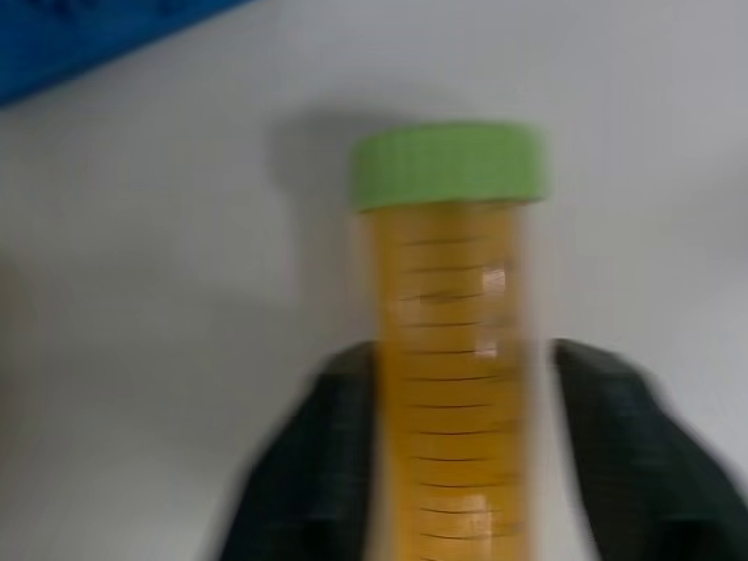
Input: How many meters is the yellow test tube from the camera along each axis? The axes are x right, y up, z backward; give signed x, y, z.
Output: (0.006, -0.021, -0.094)
